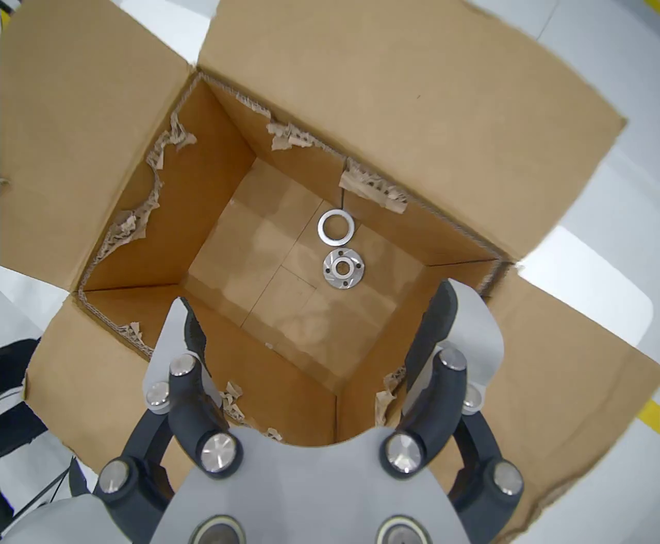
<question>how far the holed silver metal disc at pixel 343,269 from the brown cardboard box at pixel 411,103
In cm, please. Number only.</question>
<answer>21.6</answer>
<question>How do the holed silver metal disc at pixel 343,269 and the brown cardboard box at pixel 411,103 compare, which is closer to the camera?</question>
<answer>brown cardboard box</answer>
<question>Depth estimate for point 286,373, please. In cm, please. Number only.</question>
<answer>32.9</answer>
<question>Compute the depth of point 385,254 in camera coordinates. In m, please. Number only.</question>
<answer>0.345</answer>
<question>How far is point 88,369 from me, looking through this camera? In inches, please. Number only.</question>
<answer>7.9</answer>
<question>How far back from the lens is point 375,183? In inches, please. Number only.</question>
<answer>7.8</answer>
